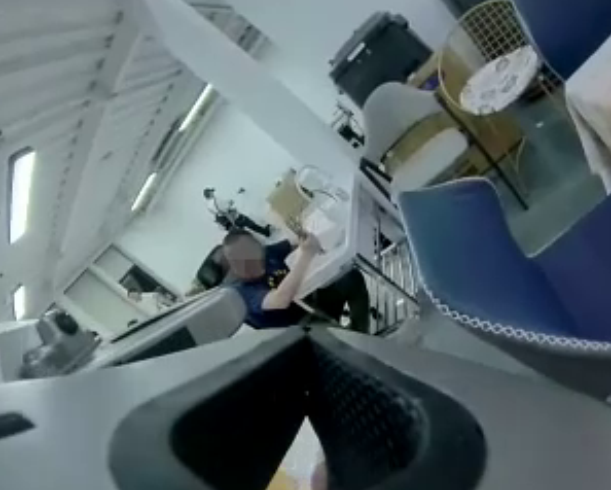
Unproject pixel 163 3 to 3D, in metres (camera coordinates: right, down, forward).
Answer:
(-0.839, -1.339, 1.343)

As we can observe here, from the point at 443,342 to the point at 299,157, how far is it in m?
1.243

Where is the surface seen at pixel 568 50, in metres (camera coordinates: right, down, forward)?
(0.759, -0.511, 0.603)

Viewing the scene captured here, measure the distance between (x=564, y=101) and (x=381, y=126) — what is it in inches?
40.34

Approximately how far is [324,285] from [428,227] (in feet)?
3.484

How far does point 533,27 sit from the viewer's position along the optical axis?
612mm

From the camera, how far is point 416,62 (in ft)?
4.853

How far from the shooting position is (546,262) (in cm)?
59.5

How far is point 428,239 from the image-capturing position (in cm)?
42.7

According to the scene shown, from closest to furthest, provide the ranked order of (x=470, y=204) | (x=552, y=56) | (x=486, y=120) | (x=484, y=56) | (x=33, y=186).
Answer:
1. (x=470, y=204)
2. (x=552, y=56)
3. (x=486, y=120)
4. (x=484, y=56)
5. (x=33, y=186)

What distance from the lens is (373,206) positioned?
5.858ft

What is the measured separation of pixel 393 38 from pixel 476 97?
64.9cm

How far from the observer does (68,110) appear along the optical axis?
2.148 meters

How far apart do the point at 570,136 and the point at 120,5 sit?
8.560 ft

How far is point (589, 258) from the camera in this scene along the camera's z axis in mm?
507

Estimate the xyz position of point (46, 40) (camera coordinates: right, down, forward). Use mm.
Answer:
(-1690, -1205, 1359)

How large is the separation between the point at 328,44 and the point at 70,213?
11.674 ft

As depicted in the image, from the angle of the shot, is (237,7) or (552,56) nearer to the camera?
(552,56)

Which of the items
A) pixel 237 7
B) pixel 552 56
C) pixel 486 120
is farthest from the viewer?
pixel 237 7

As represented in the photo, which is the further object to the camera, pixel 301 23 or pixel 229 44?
pixel 301 23

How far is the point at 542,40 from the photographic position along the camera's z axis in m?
0.612

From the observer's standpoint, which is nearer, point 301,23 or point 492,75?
point 492,75

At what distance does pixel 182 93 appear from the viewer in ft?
12.669
